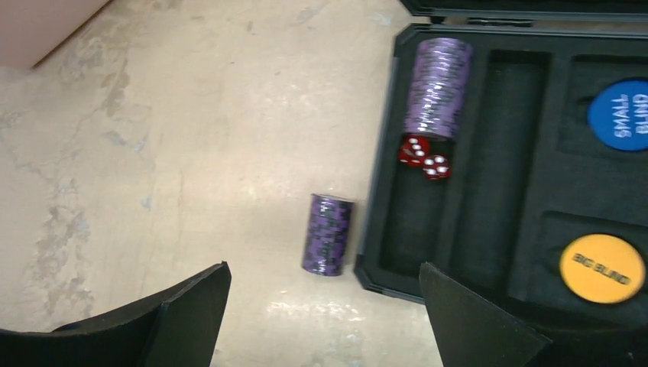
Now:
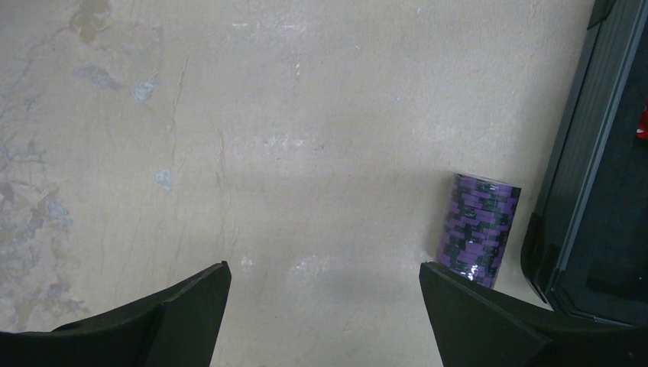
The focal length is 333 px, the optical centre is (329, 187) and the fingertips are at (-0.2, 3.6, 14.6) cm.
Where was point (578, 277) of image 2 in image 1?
[372, 260]
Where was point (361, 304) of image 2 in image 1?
[267, 293]
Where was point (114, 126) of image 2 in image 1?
[120, 168]
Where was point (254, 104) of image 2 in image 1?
[201, 152]
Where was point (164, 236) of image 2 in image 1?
[144, 243]
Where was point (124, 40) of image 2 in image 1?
[130, 115]
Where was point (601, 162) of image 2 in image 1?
[377, 181]
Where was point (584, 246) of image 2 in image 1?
[374, 237]
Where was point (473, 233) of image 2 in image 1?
[315, 232]
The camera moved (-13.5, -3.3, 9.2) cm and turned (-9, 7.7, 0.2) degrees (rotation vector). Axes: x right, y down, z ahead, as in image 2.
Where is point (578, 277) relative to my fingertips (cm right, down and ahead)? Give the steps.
Match in image 1: (372, 260)
Lens distortion: small
With the camera's turn undone = (372, 260) rotated by (9, -7.7, -0.2) degrees = (327, 206)
Disparity in x = 327 - 578 = -251 px
Pixels from centre = 327 - 329 = -2 px
Depth = (focal length · move right - pixels from centre · move ahead) / disparity = (333 · (-13.5) - (-2) · 9.2) / (-251) = (-4495.5 - (-18.4)) / (-251) = -4477.1 / (-251) = 17.8 cm
Right of the camera ≈ 13.5 cm
Down from the camera ≈ 4.9 cm
Offset = (right, down, depth) - fingertips = (13.5, 4.9, 17.8) - (-0.2, 3.6, 14.6) = (13.7, 1.3, 3.2) cm
Would the fingertips close on that exact spot? no
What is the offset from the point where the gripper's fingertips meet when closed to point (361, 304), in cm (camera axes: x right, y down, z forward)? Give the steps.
Match in image 1: (267, 293)
Lens distortion: small
With the camera's turn undone = (267, 293) rotated by (9, -7.7, -0.2) degrees = (223, 241)
Disparity in x = 223 - 361 = -138 px
Pixels from centre = 223 - 329 = -106 px
Depth = (focal length · move right - pixels from centre · move ahead) / disparity = (333 · (-13.5) - (-106) · 9.2) / (-138) = (-4495.5 - (-975.2)) / (-138) = -3520.3 / (-138) = 25.5 cm
Right of the camera = (x - centre x) · depth / focal length = (361 - 329) · 25.5 / 333 = 2.5 cm
Down from the camera = (y - centre y) · depth / focal length = (304 - 187) · 25.5 / 333 = 9.0 cm
Offset = (right, down, depth) - fingertips = (2.5, 9.0, 25.5) - (-0.2, 3.6, 14.6) = (2.7, 5.4, 10.9) cm
Would the fingertips close on that exact spot? no
